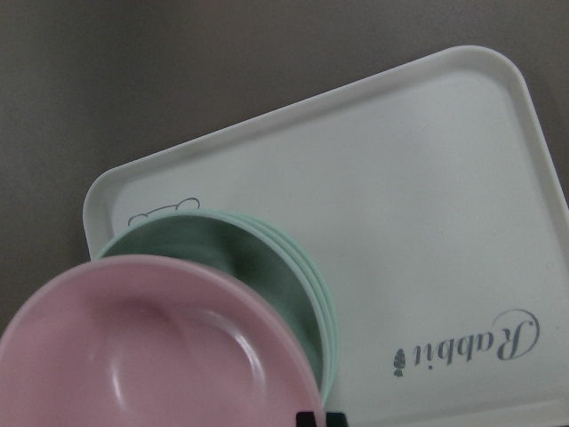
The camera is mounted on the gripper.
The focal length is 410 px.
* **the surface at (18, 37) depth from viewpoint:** 0.34 m
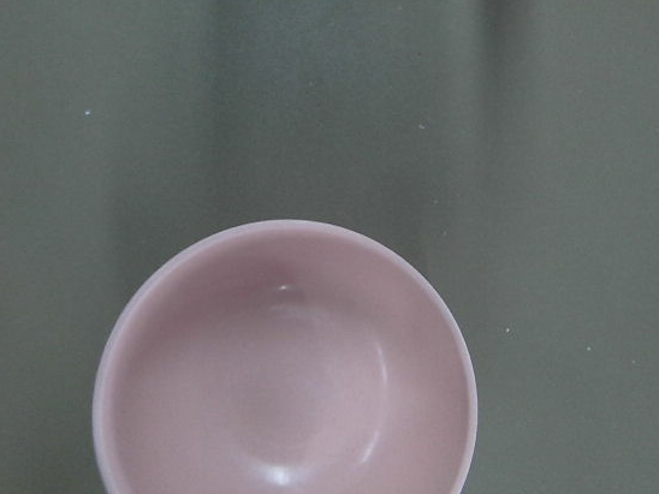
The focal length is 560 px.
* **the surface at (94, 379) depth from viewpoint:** 0.22 m
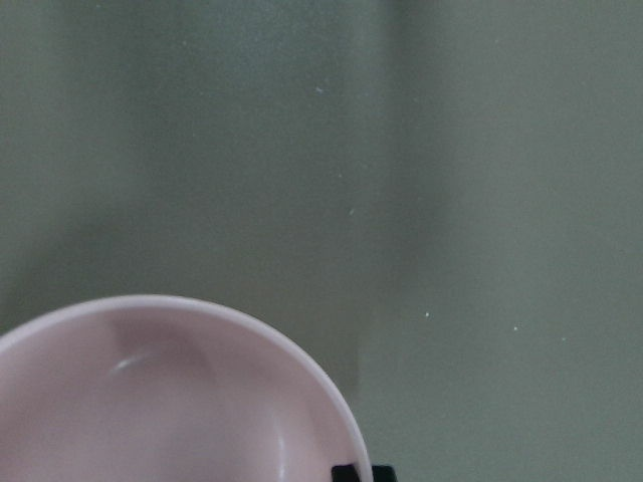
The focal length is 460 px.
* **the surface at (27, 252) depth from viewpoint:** 0.18 m
